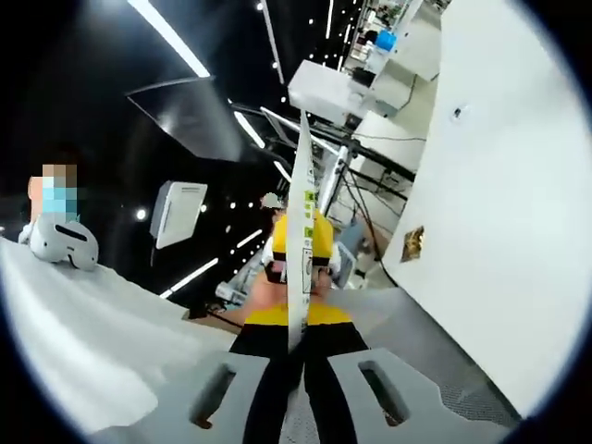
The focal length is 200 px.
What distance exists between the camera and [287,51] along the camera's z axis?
317.9 centimetres

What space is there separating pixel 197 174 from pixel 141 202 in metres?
1.109

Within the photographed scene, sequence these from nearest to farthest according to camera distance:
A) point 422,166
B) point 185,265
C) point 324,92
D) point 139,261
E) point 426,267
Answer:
point 426,267 → point 422,166 → point 139,261 → point 185,265 → point 324,92

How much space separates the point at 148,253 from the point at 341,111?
191.88 inches

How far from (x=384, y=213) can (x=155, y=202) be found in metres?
2.772

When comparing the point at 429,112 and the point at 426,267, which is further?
the point at 429,112

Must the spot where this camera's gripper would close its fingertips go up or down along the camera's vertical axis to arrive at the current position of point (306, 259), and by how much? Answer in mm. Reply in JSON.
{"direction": "up", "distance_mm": 38}

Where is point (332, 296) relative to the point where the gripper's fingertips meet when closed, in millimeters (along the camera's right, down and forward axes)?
(47, 75, 177)

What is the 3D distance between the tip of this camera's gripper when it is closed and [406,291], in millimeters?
247

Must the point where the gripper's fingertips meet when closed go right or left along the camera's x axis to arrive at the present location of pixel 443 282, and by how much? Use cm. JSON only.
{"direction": "right", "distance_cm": 19.0}

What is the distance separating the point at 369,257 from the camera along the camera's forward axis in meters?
1.998

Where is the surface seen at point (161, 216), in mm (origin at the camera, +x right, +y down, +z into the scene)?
(-1669, -16, 1986)

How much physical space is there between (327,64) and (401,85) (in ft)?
9.479

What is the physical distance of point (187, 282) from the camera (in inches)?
140.31

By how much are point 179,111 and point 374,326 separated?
717 millimetres

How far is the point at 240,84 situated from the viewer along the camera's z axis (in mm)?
2736

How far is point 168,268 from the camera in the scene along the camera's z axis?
9.267ft

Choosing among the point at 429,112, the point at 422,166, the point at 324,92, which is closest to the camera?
the point at 422,166

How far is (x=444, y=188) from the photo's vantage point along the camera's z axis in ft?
0.910

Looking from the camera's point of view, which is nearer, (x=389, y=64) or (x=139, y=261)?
(x=139, y=261)

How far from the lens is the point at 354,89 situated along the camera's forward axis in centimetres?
327.7

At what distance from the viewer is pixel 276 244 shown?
0.154 m

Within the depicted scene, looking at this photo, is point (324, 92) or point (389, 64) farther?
point (324, 92)

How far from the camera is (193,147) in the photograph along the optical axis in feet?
2.587

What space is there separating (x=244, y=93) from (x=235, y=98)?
260 millimetres

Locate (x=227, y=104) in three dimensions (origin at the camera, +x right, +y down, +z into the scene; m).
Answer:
(-0.195, -0.316, 0.450)

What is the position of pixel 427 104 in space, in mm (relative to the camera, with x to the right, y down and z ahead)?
(1770, -1553, 1882)
